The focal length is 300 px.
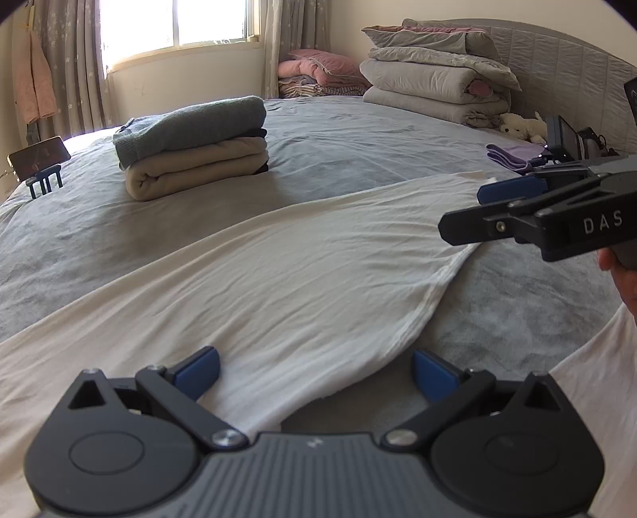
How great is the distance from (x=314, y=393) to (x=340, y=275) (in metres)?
0.095

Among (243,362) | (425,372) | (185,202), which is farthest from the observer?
(185,202)

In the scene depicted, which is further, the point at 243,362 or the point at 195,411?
the point at 243,362

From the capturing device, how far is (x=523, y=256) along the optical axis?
222 mm

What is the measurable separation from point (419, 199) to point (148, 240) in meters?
0.279

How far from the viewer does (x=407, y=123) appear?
801 mm

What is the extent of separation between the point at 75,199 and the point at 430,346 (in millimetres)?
499

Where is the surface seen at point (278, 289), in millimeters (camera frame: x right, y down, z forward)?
(-22, 5, 188)

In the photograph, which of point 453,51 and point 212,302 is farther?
point 453,51

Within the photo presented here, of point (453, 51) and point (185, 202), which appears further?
point (453, 51)

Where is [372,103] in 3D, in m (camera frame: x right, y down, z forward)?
(0.287, -0.877, 1.267)

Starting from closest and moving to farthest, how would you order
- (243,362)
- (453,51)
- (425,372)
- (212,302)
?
(425,372), (243,362), (212,302), (453,51)

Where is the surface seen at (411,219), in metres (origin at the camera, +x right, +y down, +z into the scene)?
(0.093, -0.059, 0.270)

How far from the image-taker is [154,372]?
90 millimetres

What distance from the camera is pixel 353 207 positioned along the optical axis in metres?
0.288

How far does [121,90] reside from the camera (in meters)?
1.544

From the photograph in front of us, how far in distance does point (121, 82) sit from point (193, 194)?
88.47 inches

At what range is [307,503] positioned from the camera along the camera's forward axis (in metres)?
0.043

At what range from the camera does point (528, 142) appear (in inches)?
33.56

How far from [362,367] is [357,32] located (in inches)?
107.97

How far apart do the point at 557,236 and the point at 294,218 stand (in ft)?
0.711

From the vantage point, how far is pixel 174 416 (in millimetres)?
66

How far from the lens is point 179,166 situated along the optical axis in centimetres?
32.0
